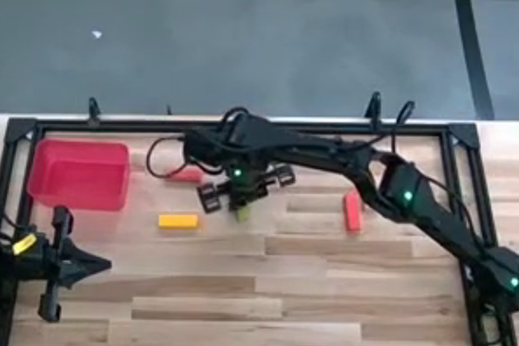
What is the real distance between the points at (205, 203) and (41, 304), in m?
0.343
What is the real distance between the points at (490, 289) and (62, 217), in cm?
70.8
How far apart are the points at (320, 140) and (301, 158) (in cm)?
3.9
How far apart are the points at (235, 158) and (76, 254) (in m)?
0.291
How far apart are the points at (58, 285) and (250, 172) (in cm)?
36.1
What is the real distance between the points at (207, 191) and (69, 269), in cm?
29.8
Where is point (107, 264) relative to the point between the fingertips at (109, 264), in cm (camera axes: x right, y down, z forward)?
-0.2, -0.1, -0.6
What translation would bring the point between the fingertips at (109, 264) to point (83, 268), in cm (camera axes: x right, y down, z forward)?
-3.8, 0.4, -1.5
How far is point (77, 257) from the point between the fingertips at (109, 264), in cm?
5.0
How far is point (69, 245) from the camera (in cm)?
86.9
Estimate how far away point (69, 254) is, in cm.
86.5
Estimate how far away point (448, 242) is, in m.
0.877
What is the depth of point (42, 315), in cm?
82.2
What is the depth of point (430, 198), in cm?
85.2
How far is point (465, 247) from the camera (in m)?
0.879
